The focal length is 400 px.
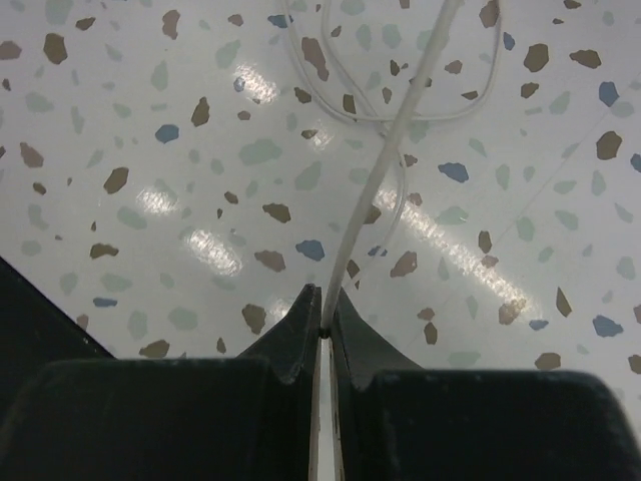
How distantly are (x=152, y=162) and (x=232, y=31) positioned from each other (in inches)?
3.95

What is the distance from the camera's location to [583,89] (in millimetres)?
245

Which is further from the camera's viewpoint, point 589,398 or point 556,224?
point 556,224

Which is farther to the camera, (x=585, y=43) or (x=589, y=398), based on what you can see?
(x=585, y=43)

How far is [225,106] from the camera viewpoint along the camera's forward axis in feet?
0.836

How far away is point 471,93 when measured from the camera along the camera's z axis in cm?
24.8

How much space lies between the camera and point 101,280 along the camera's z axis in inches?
10.14

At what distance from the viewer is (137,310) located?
25.6 cm

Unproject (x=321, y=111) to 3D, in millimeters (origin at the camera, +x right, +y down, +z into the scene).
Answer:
(-5, -86, 252)

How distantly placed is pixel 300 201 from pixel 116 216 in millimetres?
122

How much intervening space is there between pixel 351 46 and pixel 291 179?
9.4 centimetres

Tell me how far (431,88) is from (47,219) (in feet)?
0.872

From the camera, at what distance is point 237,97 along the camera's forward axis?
0.254 metres

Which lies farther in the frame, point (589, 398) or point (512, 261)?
point (512, 261)

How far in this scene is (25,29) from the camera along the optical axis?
0.857 ft

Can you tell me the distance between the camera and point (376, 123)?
0.250m

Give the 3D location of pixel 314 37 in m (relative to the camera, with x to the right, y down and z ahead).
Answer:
(-0.009, -0.135, 0.252)
